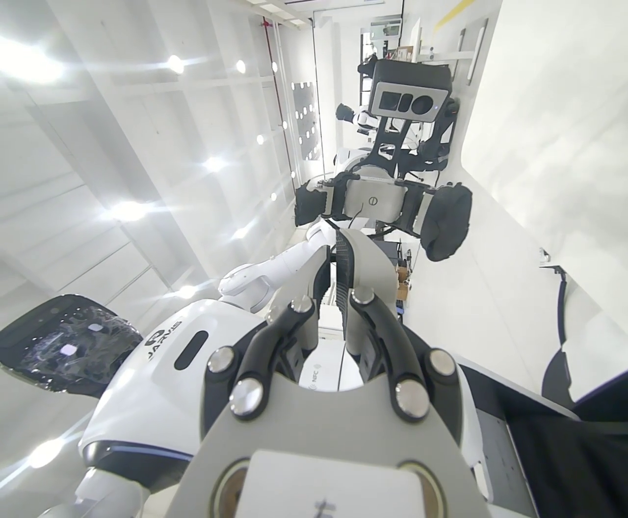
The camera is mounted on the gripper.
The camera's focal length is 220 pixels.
**Question:** So how far away from us is point 324,82 in this picture?
**Answer:** Around 5.70 m.

**Question:** Point 172,333 or point 244,242: which one is farther away from the camera?
**Answer:** Point 244,242.

**Question:** Which lies at a shorter distance from the camera: point 493,201 or point 224,371?
**Answer:** Point 224,371.

**Question:** Estimate the camera's range to point 80,97.
**Answer:** Around 2.91 m.

**Question:** Please verify whether the lens is less than 9 m from point 350,135. Reply YES or NO.
**Answer:** YES.

